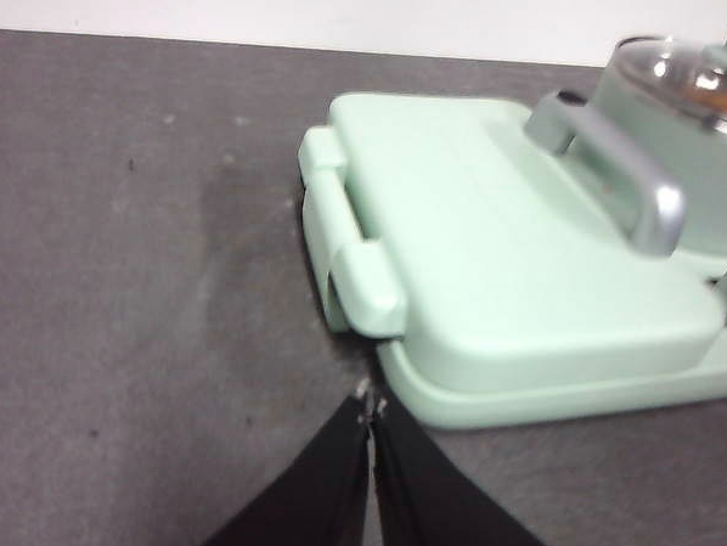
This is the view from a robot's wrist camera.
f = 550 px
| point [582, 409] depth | 11.1 inches. |
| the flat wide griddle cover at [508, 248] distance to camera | 11.2 inches. |
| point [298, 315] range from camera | 13.8 inches. |
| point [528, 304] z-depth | 10.0 inches. |
